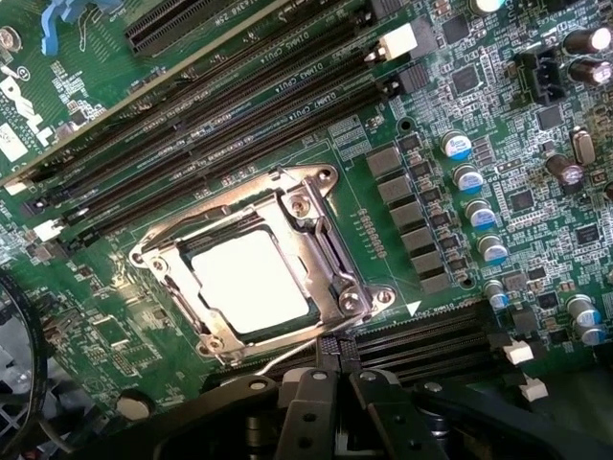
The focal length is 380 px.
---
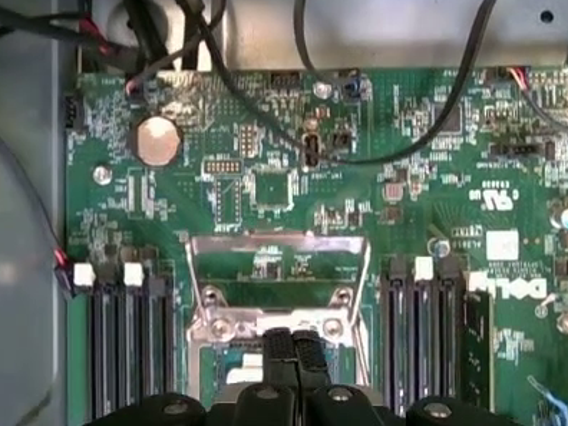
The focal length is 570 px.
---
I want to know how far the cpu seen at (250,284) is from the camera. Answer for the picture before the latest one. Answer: about 0.155 meters
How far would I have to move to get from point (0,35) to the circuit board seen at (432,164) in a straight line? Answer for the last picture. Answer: about 0.171 meters
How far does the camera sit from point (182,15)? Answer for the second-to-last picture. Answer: about 0.112 meters
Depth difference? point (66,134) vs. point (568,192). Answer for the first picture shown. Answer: about 0.024 meters
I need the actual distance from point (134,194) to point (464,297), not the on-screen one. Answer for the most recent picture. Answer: about 0.143 meters
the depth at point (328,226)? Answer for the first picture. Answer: about 0.141 meters
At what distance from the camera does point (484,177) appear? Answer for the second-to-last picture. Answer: about 0.128 meters
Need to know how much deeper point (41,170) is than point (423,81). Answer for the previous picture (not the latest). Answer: about 0.033 meters
